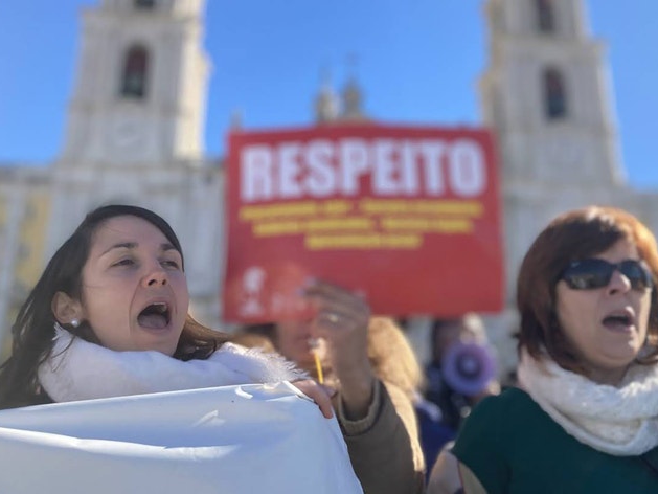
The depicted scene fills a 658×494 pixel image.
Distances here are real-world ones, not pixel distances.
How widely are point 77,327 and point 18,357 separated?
0.56 feet

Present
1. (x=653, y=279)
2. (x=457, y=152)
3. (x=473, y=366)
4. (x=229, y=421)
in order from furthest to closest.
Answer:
1. (x=457, y=152)
2. (x=473, y=366)
3. (x=653, y=279)
4. (x=229, y=421)

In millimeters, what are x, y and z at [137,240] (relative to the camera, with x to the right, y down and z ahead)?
(-447, -16, 1601)

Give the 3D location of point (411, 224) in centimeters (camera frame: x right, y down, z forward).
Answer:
(97, -26, 791)

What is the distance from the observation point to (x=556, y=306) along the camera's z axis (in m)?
1.95

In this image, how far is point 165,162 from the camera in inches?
742

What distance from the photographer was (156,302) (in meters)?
1.57

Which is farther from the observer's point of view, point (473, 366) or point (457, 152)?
point (457, 152)

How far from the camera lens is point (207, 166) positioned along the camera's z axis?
1899 cm

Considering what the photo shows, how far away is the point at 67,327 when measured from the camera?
1608mm

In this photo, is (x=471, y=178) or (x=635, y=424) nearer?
(x=635, y=424)

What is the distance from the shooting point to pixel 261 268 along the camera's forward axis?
7594 millimetres

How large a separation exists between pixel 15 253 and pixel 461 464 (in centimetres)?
1944

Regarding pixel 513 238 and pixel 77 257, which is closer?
pixel 77 257

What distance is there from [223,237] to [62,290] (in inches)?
659

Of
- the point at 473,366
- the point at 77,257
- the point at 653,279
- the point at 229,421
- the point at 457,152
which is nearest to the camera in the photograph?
the point at 229,421

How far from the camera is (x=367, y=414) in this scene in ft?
5.72

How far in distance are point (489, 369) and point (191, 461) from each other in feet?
9.38

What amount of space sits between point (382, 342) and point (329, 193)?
224 inches

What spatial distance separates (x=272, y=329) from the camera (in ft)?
9.97

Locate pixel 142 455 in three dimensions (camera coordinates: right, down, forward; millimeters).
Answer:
(-344, 386, 1266)

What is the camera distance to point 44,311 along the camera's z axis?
5.38ft

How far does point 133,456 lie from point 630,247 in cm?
145
